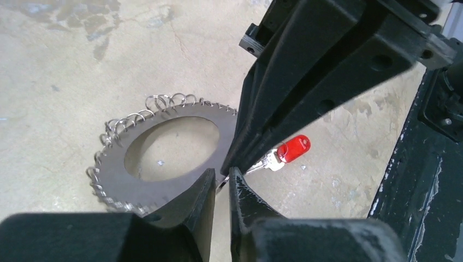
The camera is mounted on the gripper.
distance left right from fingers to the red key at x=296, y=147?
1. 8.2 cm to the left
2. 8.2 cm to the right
2
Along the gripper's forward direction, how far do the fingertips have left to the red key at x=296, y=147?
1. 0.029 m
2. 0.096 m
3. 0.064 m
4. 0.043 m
2
